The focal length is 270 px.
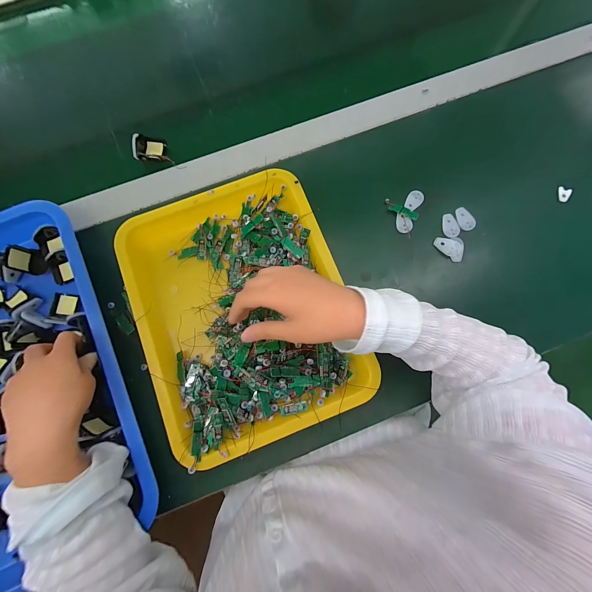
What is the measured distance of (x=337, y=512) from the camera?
0.241 metres

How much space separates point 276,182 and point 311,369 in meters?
0.259

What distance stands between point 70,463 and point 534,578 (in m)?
0.338

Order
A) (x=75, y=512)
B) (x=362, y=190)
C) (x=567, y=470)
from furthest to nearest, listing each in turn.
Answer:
(x=362, y=190) → (x=75, y=512) → (x=567, y=470)

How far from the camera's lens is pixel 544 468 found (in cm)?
17.8

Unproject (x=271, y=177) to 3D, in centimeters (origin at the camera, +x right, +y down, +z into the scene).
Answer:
(-3.5, -16.6, 37.1)

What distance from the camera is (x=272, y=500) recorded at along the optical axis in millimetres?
292

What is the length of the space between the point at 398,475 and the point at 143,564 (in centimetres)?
26.2

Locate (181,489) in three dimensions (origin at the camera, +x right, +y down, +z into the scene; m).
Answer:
(-0.146, 0.247, 0.339)

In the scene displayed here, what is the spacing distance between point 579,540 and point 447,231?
13.31 inches

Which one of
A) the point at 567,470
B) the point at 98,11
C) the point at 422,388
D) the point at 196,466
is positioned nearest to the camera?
the point at 567,470

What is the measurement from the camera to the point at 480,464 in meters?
0.207

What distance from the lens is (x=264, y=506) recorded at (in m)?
0.284

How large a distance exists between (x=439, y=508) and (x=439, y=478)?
0.036 meters

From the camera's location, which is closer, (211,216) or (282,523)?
(282,523)

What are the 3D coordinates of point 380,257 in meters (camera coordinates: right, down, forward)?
(0.121, -0.055, 0.380)

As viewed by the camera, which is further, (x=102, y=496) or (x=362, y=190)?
(x=362, y=190)

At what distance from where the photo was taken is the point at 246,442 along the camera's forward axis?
0.310m

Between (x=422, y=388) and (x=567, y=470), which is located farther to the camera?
(x=422, y=388)

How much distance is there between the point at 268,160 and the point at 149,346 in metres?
0.309

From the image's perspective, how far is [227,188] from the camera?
14.58 inches

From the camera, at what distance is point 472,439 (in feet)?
0.749

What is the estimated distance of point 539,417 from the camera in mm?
208
